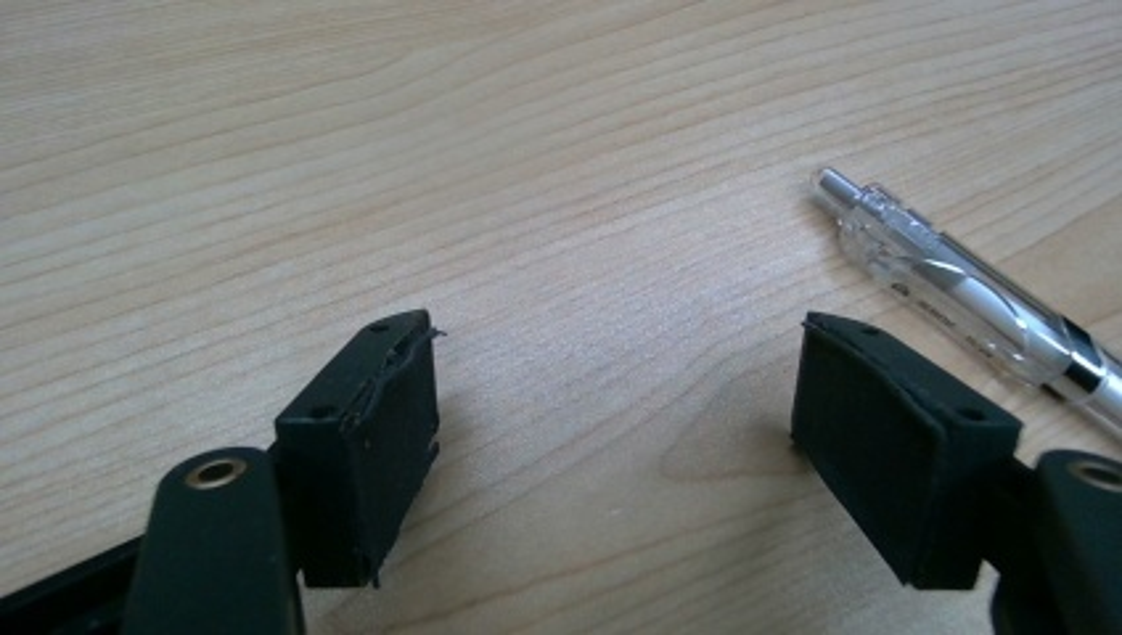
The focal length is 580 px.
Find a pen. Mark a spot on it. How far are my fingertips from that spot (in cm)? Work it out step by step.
Where the fingertips would meet: pixel (610, 356), depth ≈ 11.4 cm
Pen: pixel (914, 257), depth ≈ 11.9 cm
Ahead = object depth - fingertip depth = 11.9 - 11.4 = 0.5 cm
Right of the fingertips ≈ 6.4 cm
Down from the fingertips ≈ -2.0 cm
Total distance = sqrt(ahead^2 + right^2 + down^2) = sqrt(0.5^2 + 6.4^2 + (-2.0)^2) = 6.7 cm
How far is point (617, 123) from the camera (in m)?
0.148
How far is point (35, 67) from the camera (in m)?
0.152
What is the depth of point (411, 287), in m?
0.121
